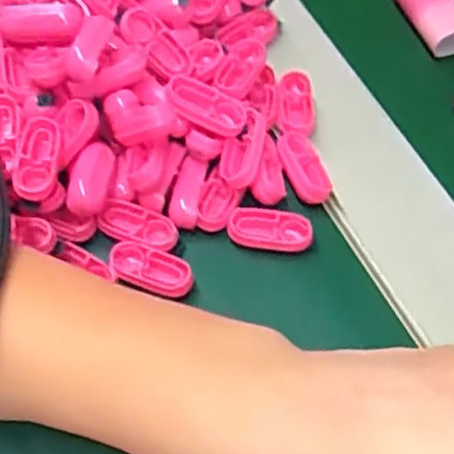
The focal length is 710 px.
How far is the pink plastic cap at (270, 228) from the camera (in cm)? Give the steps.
Endpoints: (226, 225), (313, 236)
Real size ≈ 3.6 cm
Size in the image = sqrt((313 - 226)^2 + (236 - 225)^2) = 88 px
Depth = focal length * real size / size in the image = 710 * 3.6 / 88 = 29.0 cm
